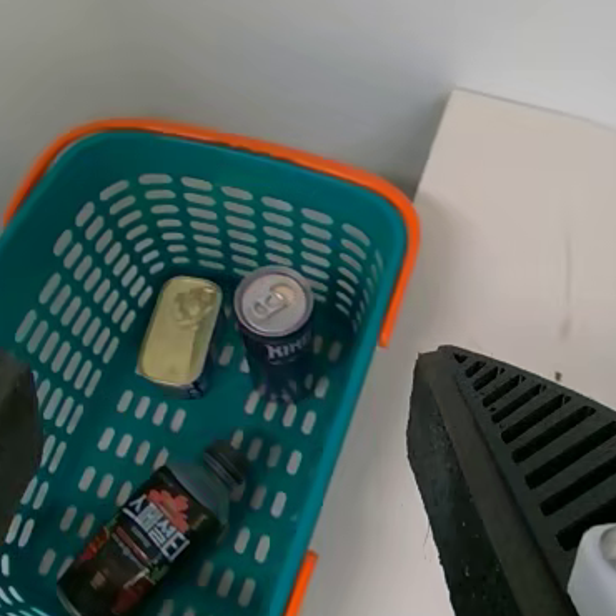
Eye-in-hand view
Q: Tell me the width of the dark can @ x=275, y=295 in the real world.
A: approx. 4.9 centimeters
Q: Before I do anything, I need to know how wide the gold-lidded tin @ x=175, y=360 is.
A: approx. 6.0 centimeters
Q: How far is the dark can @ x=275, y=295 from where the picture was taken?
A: approx. 45.5 centimeters
